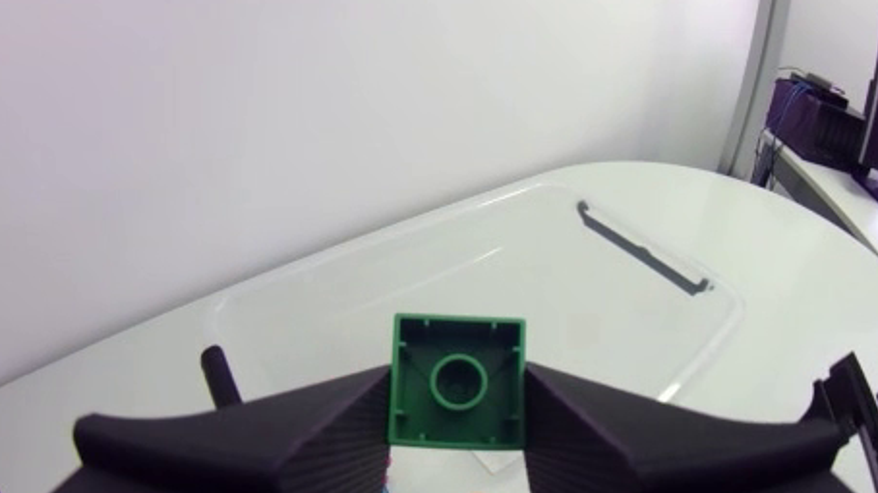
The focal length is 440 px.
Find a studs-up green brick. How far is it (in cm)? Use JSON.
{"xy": [459, 354], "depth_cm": 10.1}
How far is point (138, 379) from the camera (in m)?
0.362
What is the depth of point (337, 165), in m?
0.521
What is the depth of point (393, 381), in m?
0.099
